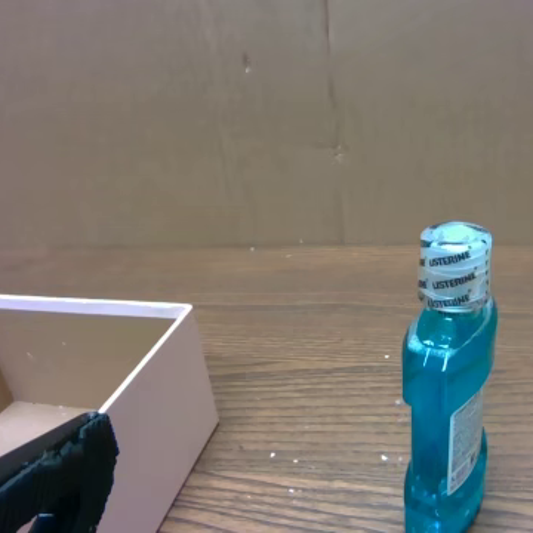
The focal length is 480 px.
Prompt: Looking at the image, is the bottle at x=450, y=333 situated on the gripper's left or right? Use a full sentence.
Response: The lateral correction needed for the bottle at x=450, y=333 is to the right.

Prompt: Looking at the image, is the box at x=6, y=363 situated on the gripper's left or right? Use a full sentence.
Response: The lateral correction needed for the box at x=6, y=363 is to the left.

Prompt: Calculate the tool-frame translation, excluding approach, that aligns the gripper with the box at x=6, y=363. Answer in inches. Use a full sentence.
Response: The alignment correction needed for the box at x=6, y=363 in the end effector's frame is 10.3 in left and 6.1 in down.

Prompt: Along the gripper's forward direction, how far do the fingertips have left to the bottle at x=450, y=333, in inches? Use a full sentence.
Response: The bottle at x=450, y=333 lies ahead of the gripper tips, along the gripper axis, by 4.1 in.

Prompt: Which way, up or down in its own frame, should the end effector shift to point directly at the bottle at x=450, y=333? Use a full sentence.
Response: In the end effector's frame, pointing straight at the bottle at x=450, y=333 requires the gripper to move down.

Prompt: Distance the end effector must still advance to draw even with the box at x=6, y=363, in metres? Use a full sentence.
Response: The remaining forward travel before the fingers are even with the box at x=6, y=363 is 0.235 m.

